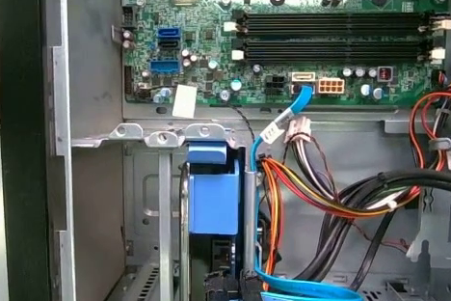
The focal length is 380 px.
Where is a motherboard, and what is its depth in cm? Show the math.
Pixel: (249, 8)
Endpoints: (122, 9), (447, 9)
Apparent size = 447 - 122 = 325 px
True size ≈ 24.2 cm
Depth = focal length * true size / apparent size = 380 * 24.2 / 325 = 28.3 cm
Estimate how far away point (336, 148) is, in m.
0.305
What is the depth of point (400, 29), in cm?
27.7
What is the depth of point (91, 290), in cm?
23.5
